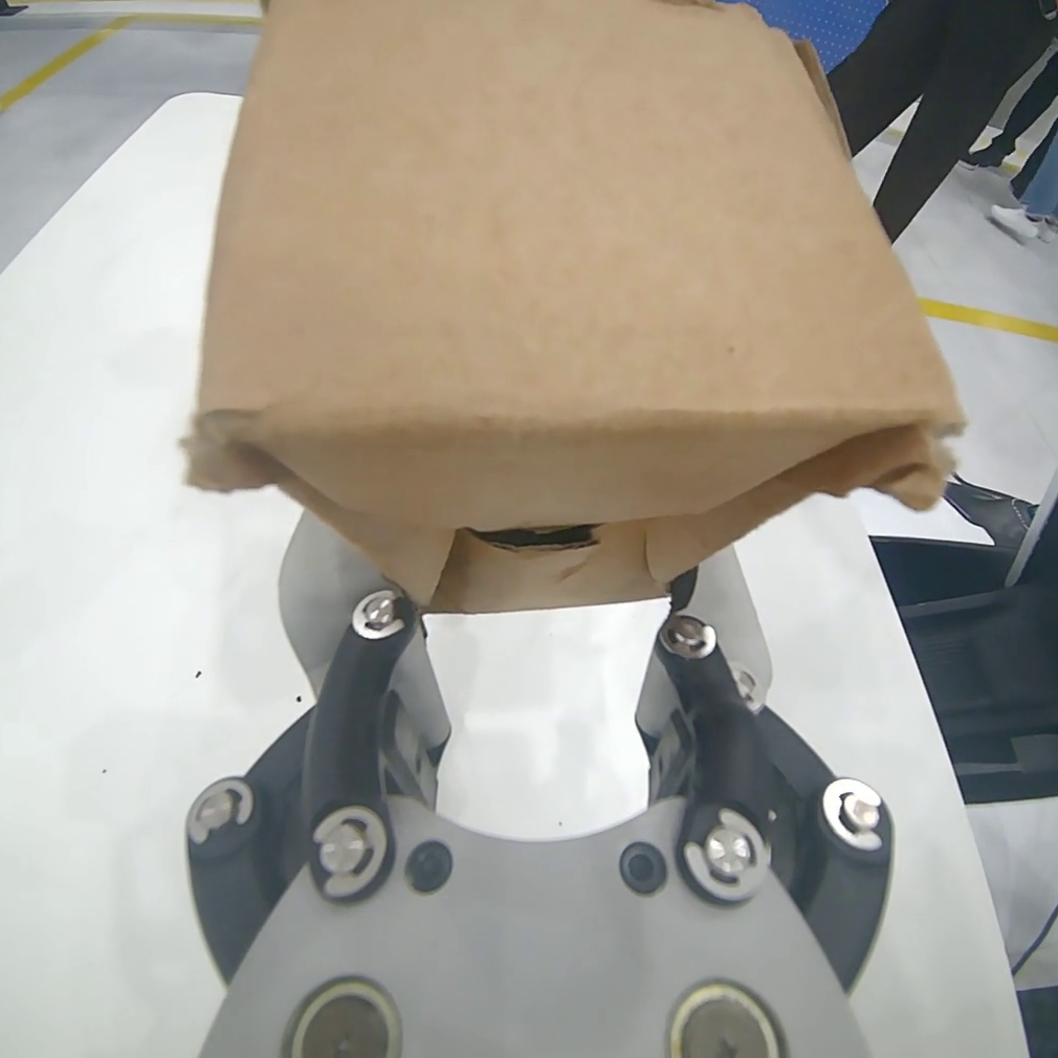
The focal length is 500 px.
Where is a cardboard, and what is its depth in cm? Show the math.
Position in the image: (560, 295)
Opposite edges: (210, 288), (913, 294)
Size in pixels = sqrt((913 - 210)^2 + (294 - 288)^2) = 703 px
True size ≈ 6.8 cm
Depth = focal length * true size / size in pixels = 500 * 6.8 / 703 = 4.8 cm
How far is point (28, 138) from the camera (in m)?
1.42
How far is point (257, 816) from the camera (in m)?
0.07
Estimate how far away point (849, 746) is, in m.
0.25
